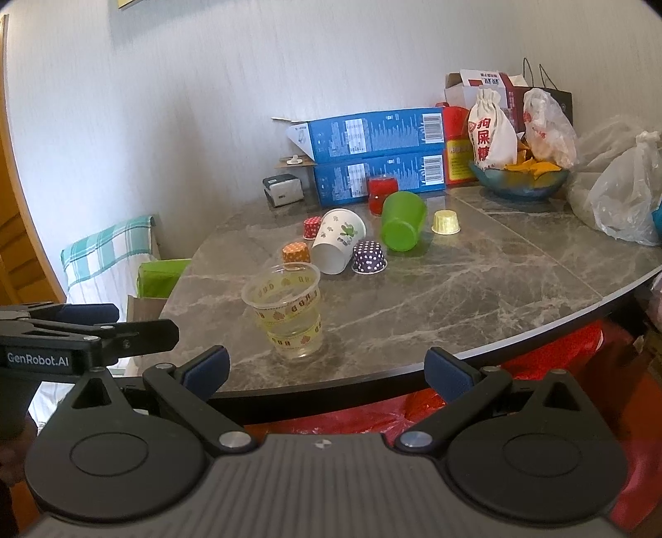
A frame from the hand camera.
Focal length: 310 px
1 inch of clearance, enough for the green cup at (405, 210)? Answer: No
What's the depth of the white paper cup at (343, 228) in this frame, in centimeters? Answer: About 42.5 centimeters
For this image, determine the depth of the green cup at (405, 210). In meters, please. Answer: About 0.437 meters
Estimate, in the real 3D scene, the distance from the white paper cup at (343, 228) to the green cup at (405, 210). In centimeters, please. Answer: About 9.8 centimeters
